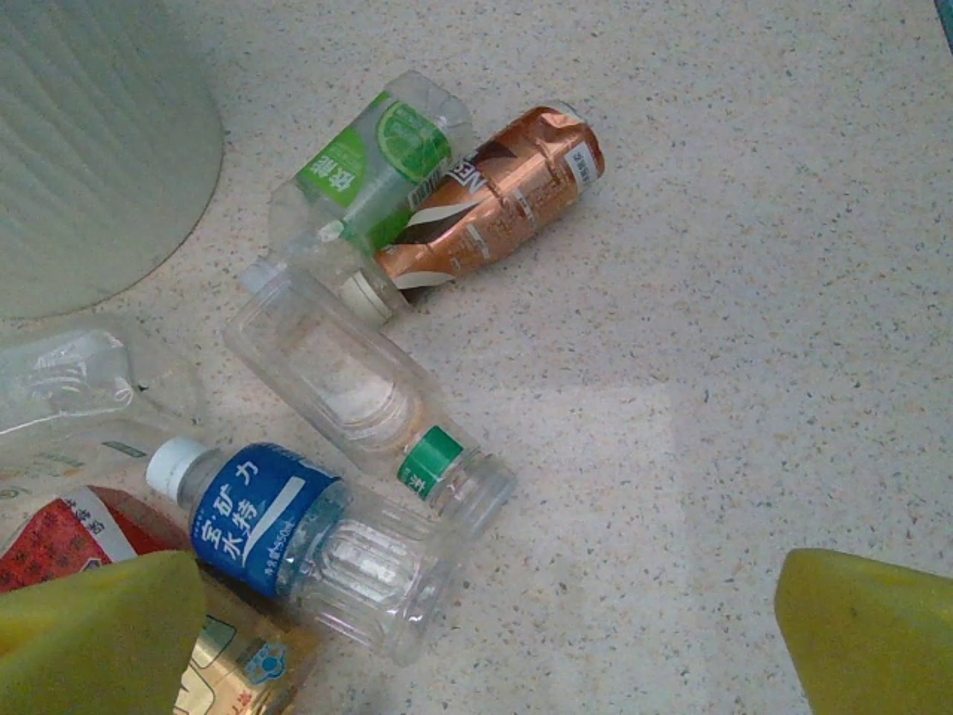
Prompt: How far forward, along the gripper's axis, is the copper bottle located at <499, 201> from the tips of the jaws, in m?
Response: About 0.25 meters

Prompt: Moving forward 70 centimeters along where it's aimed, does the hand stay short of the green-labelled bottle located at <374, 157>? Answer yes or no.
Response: No

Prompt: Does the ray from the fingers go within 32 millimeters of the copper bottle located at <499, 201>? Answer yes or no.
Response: Yes

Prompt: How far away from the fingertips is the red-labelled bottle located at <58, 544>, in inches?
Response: About 10 inches

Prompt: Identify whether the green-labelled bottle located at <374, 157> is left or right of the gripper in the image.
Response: Left

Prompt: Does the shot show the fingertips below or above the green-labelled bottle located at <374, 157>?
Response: Below

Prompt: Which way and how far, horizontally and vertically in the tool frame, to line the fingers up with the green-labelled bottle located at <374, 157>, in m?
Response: Left by 0.06 meters and up by 0.03 meters

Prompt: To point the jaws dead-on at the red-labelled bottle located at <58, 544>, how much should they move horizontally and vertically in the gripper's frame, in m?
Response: Left by 0.19 meters and down by 0.11 meters

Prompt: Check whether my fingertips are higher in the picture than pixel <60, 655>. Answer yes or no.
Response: Yes

